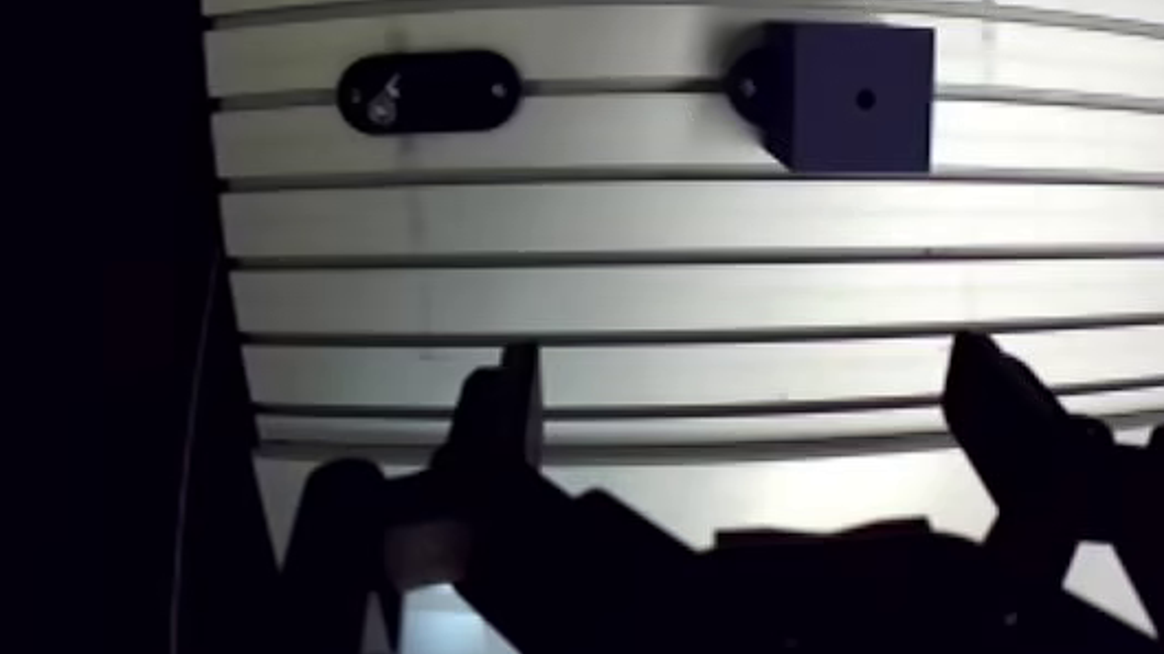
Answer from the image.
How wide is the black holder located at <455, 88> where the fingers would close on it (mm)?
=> 46 millimeters
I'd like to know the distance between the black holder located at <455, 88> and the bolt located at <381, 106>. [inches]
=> Roughly 1.9 inches.
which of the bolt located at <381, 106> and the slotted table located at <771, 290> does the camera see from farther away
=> Farther: the slotted table
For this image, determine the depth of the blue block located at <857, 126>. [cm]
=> It's roughly 40.1 centimeters from the lens.
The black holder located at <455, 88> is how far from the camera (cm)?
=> That's 45.3 centimeters.
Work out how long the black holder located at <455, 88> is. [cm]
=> I make the black holder located at <455, 88> about 10.6 centimeters.
